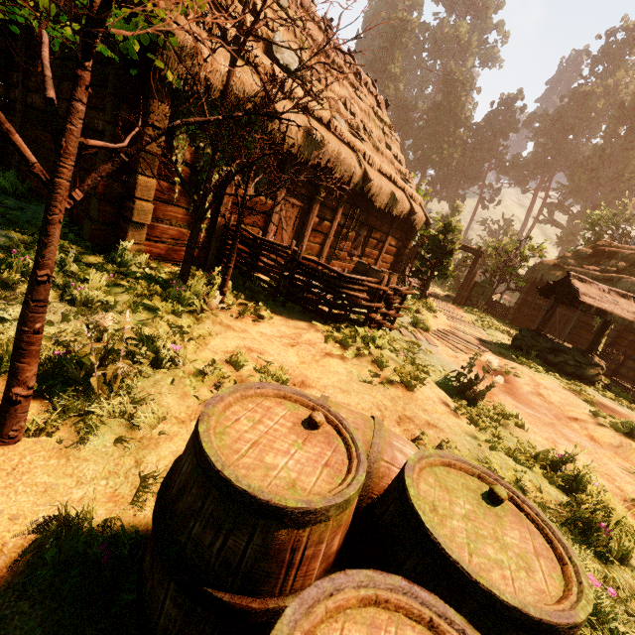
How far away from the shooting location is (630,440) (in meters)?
5.66

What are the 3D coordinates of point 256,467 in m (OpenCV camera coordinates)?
(-0.19, 0.48, 1.01)

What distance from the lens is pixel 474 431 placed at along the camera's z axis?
4031 millimetres

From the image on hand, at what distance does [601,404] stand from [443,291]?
63.5 feet

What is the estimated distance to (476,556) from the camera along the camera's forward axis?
3.26 feet

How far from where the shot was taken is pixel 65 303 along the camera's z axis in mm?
3676

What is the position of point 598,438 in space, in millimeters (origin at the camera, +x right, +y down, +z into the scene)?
(4983, 2136, 5625)

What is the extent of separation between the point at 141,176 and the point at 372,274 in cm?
648

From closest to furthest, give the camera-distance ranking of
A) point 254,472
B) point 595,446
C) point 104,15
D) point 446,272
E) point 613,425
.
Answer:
point 254,472
point 104,15
point 595,446
point 613,425
point 446,272

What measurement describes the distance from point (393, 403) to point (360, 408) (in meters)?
0.55

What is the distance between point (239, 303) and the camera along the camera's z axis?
5.37 m

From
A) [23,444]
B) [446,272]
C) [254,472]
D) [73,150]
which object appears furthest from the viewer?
[446,272]

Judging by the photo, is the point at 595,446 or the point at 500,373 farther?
the point at 500,373

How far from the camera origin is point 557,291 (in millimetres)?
10328

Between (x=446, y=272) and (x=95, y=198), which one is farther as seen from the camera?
(x=446, y=272)

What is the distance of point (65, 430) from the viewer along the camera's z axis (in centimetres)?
207

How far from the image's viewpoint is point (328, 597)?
712mm

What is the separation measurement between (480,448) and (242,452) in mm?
3448

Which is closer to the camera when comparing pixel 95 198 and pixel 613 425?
pixel 95 198

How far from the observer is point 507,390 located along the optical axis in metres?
6.59

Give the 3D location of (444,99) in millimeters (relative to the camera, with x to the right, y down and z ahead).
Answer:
(20856, -35626, 51938)

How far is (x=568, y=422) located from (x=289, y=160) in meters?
7.88

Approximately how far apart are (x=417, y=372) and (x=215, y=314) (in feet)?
10.2
